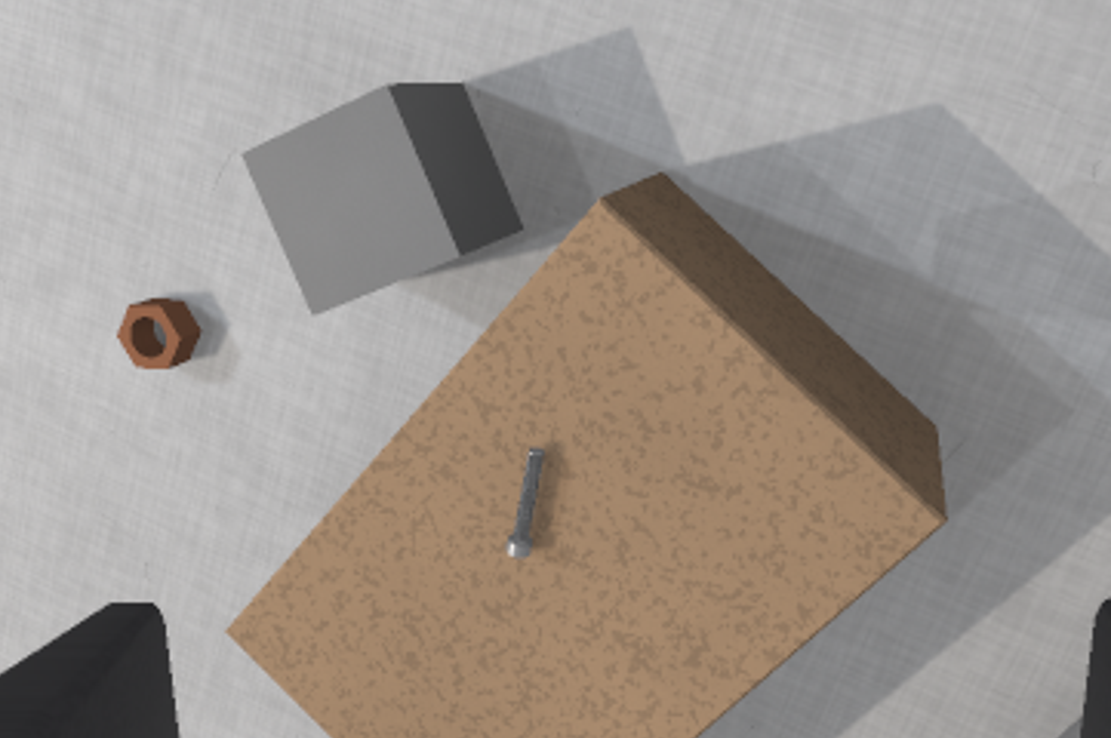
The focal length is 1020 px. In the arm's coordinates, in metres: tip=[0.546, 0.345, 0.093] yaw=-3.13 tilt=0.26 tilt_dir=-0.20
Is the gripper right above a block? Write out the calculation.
Block: pixel (383, 192)
Where the gripper would land: (750, 409)
Gap right in the picture ≈ -0.076 m
Gap up in the picture ≈ 0.034 m
Picture right, in the arm's axes = (cos(yaw), sin(yaw)) = (cos(-3.13), sin(-3.13)) = (-1.000, -0.012)
Picture up, in the arm's axes = (-sin(yaw), cos(yaw)) = (0.012, -1.000)
Move = gap right × picture right + gap up × picture up = -0.076 × (-1.000, -0.012) + 0.034 × (0.012, -1.000) = (0.076, -0.033) m
Goal = tip + move = (0.546, 0.345) + (0.076, -0.033) = (0.622, 0.312) m
Distance to move = √(0.076² + (-0.033)²) = 0.083 m
Lined up (within 0.02 m)? 0.083 ≥ 0.02, so no
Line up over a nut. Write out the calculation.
Nut: pixel (146, 339)
Where the gripper would land: (750, 409)
Gap right in the picture ≈ -0.160 m
Gap up in the picture ≈ -0.010 m (as if seen from straight overhead; perspective puts the point's pixel above the landing spot)
Picture right, in the arm's axes = (cos(yaw), sin(yaw)) = (cos(-3.13), sin(-3.13)) = (-1.000, -0.012)
Picture up, in the arm's axes = (-sin(yaw), cos(yaw)) = (0.012, -1.000)
Move = gap right × picture right + gap up × picture up = -0.160 × (-1.000, -0.012) + (-0.010) × (0.012, -1.000) = (0.160, 0.012) m
Goal = tip + move = (0.546, 0.345) + (0.160, 0.012) = (0.706, 0.357) m
Distance to move = √(0.160² + 0.012²) = 0.160 m
Lined up to begin with (within 0.02 m)? 0.160 ≥ 0.02, so no
